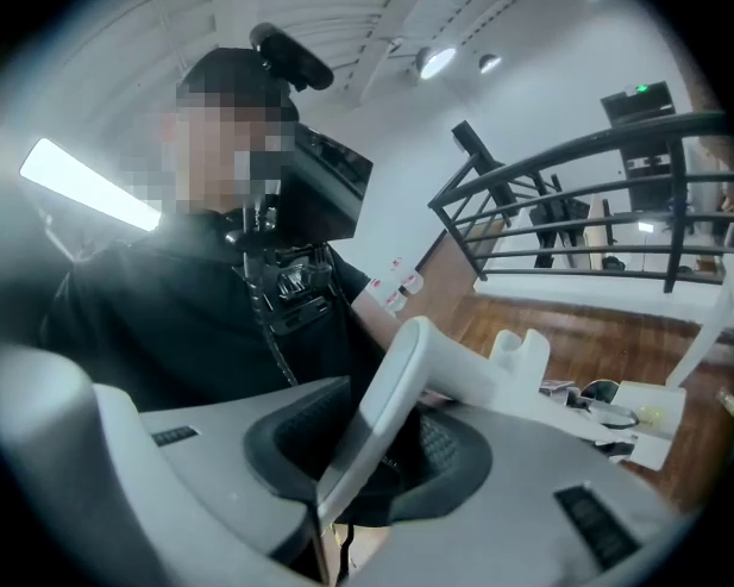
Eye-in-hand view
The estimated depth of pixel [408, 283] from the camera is 2.38 metres.
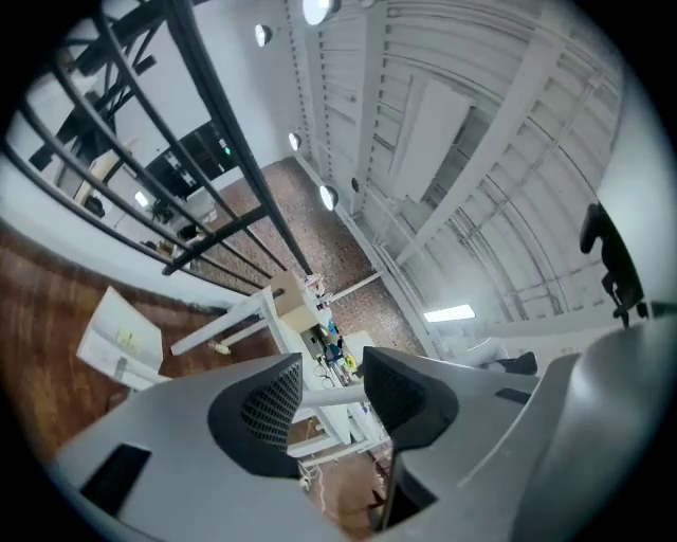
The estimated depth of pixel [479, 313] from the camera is 2.09 metres.
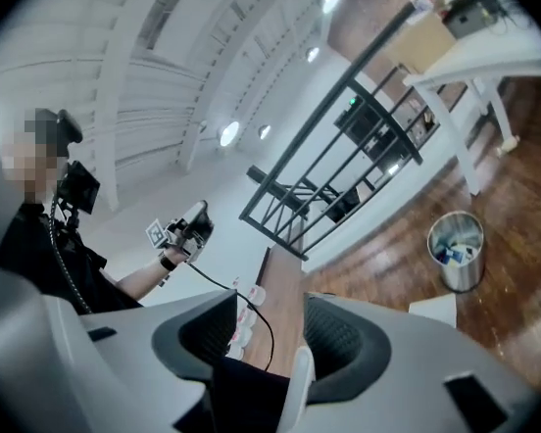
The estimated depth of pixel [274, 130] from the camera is 5.37 metres.
